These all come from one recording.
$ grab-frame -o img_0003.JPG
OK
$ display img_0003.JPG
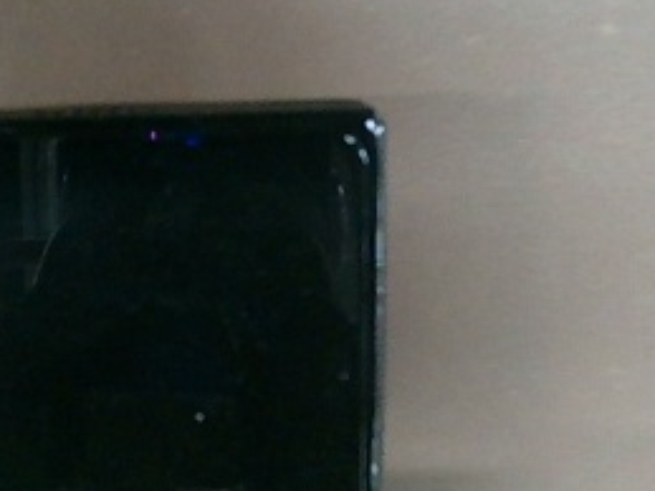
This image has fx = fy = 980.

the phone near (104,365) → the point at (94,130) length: 3 centimeters.
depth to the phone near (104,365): 12 centimeters.
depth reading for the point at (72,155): 11 centimeters.
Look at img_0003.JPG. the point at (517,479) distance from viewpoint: 17 centimeters.
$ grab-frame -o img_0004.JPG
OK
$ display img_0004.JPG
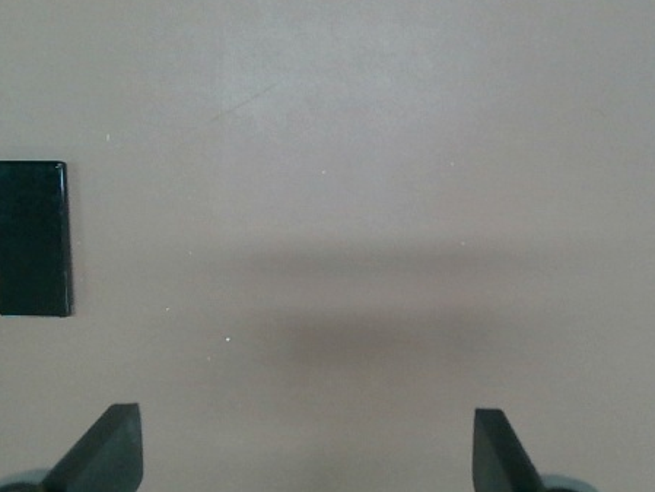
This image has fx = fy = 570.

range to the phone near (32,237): 57 centimeters.
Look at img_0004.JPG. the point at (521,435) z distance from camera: 59 centimeters.
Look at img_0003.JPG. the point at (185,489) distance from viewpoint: 13 centimeters.
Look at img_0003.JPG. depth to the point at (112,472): 13 centimeters.
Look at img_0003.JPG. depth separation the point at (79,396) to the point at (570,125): 3 centimeters.
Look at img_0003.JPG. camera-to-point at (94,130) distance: 11 centimeters.
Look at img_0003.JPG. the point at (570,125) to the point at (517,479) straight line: 6 centimeters.
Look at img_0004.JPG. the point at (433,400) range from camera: 59 centimeters.
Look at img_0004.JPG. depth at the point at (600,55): 52 centimeters.
